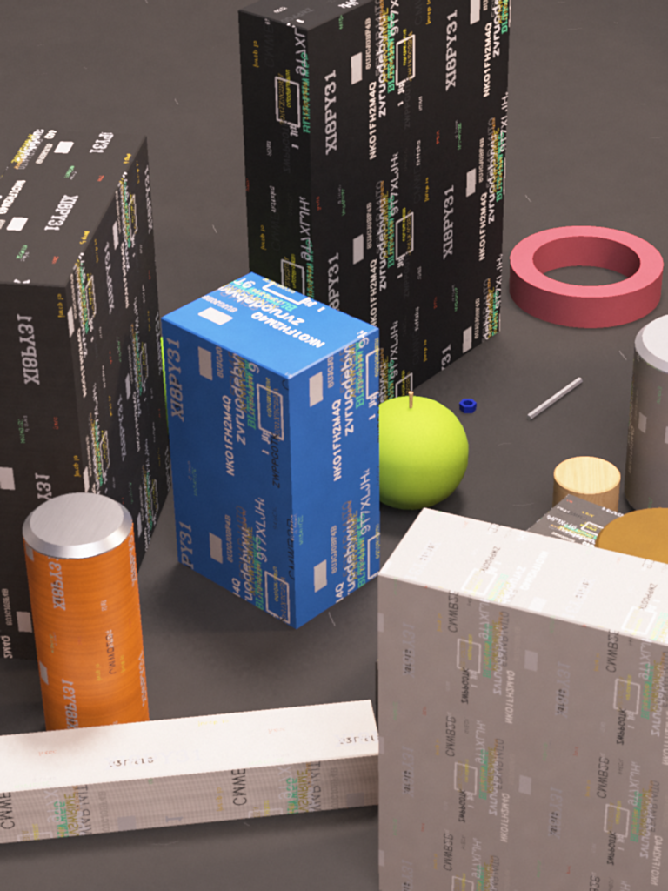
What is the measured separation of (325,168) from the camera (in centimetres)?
117.7

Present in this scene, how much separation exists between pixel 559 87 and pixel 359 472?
29.03 inches

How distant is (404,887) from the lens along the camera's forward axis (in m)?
0.95

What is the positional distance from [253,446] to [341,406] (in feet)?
0.17

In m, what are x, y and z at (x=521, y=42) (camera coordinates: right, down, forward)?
(0.169, -0.364, 1.840)

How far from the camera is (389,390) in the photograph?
1.31 m

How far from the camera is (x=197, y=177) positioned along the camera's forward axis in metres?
1.61

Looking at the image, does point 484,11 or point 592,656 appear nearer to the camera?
point 592,656

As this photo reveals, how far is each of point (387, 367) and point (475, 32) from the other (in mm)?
217

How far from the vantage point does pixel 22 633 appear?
109.7 cm

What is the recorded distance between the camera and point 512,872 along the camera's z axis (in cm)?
91.6

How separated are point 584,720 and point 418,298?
49.9 centimetres

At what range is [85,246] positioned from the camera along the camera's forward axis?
1.01 metres

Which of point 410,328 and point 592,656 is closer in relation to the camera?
point 592,656

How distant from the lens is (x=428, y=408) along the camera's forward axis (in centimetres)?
119.9

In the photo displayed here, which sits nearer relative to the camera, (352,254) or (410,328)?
(352,254)

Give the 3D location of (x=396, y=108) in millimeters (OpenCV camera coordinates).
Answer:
(37, -201, 1212)
